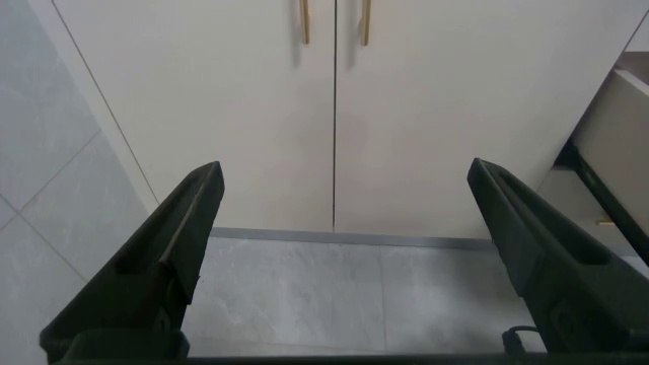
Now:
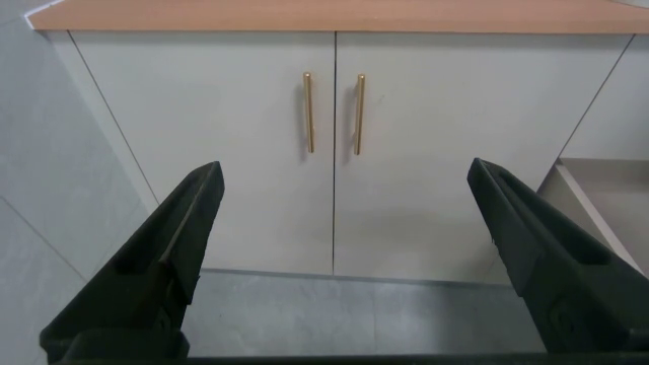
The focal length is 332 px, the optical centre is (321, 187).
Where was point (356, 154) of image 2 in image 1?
[363, 46]
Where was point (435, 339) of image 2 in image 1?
[449, 309]
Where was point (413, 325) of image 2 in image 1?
[426, 292]
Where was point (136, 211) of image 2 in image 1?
[95, 141]
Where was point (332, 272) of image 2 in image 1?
[332, 230]
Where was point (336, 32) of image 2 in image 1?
out of view
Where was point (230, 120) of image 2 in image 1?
[202, 0]
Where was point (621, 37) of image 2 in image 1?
out of view
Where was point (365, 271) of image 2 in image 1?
[371, 227]
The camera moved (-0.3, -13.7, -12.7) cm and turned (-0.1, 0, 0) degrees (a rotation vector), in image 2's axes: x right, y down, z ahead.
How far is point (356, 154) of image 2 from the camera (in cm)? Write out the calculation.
Same point in image 1: (363, 46)
Lens distortion: small
Corrected for the turn = (363, 46) rotated by (0.1, 0, 0) degrees = (363, 45)
Parallax in y = 45 - 154 = -109 px
Pixels from centre = 45 - 187 = -142 px
Depth = (focal length × move down - pixels from centre × move ahead) / parallax = (332 × (-13.7) - (-142) × (-12.7)) / (-109) = (-4548.4 - 1803.4) / (-109) = -6351.8 / (-109) = 58.3 cm
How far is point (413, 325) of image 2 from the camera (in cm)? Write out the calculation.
Same point in image 1: (426, 292)
Lens distortion: small
Corrected for the turn = (426, 292) rotated by (0.1, 0, 0) degrees = (426, 291)
Parallax in y = 291 - 325 = -34 px
Pixels from centre = 291 - 187 = 104 px
Depth = (focal length × move down - pixels from centre × move ahead) / parallax = (332 × (-13.7) - 104 × (-12.7)) / (-34) = (-4548.4 - (-1320.8)) / (-34) = -3227.6 / (-34) = 94.9 cm
